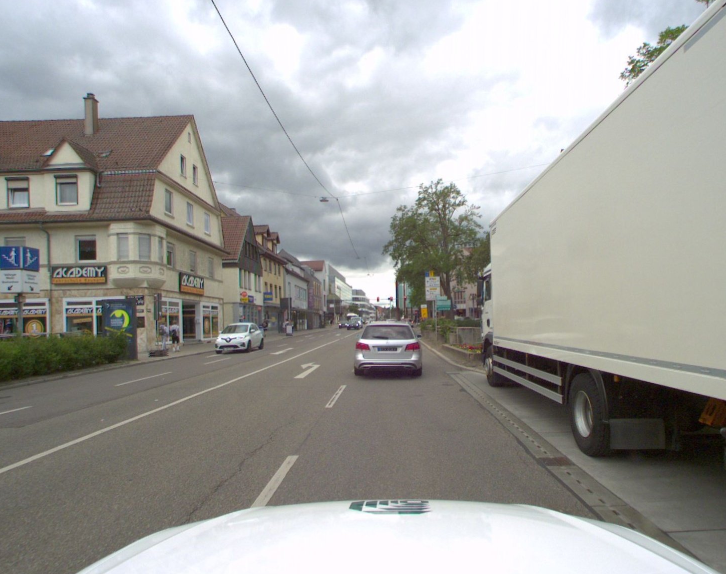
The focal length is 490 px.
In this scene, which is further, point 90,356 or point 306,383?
point 90,356

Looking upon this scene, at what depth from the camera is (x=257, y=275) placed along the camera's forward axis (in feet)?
164

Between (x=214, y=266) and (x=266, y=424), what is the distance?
32652 mm

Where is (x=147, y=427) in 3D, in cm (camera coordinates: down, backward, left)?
(196, -680, 301)

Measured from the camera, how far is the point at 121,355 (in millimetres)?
18828

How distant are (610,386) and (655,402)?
20.0 inches

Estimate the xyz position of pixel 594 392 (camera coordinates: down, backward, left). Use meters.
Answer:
(1.12, -5.03, -2.47)

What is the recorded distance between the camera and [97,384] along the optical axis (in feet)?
42.2

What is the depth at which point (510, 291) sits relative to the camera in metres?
8.28

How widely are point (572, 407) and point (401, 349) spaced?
6.47 m

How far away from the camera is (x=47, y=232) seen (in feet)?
90.0

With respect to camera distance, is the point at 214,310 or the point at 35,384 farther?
the point at 214,310

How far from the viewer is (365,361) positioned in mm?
11934

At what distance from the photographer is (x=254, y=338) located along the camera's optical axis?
25920mm

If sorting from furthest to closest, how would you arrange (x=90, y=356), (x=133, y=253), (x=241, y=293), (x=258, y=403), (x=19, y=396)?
(x=241, y=293)
(x=133, y=253)
(x=90, y=356)
(x=19, y=396)
(x=258, y=403)

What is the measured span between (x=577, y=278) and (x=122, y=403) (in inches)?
320

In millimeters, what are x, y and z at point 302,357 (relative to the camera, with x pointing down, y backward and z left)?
(2899, -20072, 2492)

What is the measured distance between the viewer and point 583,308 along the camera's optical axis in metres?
5.14

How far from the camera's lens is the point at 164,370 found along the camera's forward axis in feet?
52.7

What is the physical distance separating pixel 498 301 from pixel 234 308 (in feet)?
121

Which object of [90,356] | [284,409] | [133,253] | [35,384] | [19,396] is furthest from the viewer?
[133,253]

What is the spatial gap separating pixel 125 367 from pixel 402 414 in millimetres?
14439
